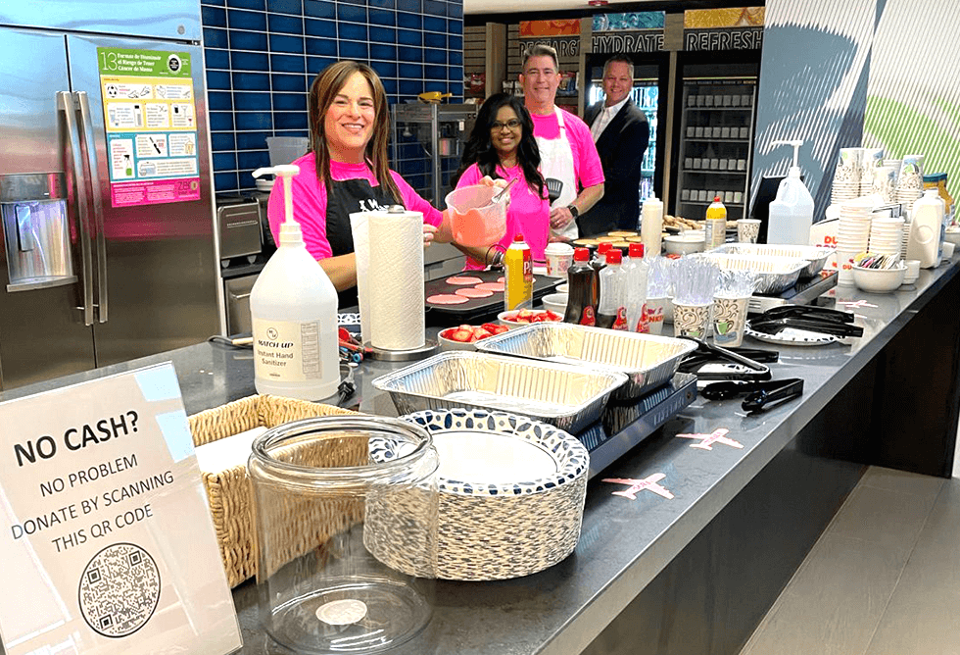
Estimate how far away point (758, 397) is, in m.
1.755
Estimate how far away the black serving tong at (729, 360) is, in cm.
190.3
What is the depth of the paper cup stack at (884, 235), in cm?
306.1
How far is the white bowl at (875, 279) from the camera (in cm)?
291.6
